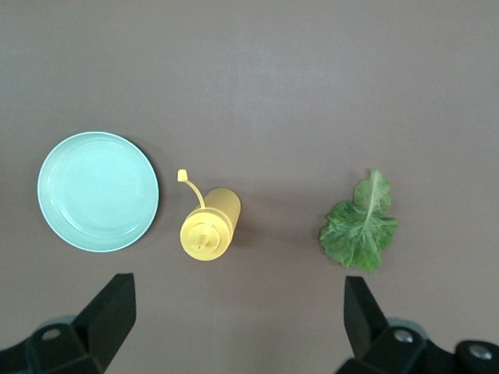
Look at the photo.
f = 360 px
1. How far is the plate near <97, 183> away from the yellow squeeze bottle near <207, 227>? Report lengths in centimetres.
27.0
